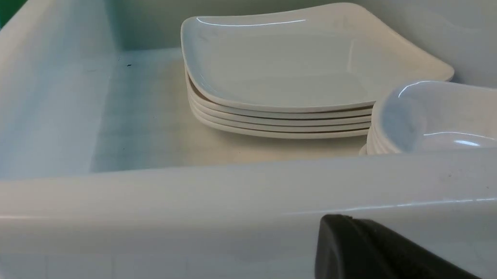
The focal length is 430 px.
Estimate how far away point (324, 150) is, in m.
0.39
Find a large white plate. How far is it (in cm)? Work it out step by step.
Position in the image: (315, 59)
Edges: (187, 71), (419, 48)
Apparent size = √((419 − 187)² + (71 − 48)²) = 233 px
Physical size ≈ 23.0 cm
Distance from the camera = focal length × physical size / apparent size = 430 × 23.0 / 233 = 42.4 cm
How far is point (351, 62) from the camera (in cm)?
45.4
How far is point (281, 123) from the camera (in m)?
0.37
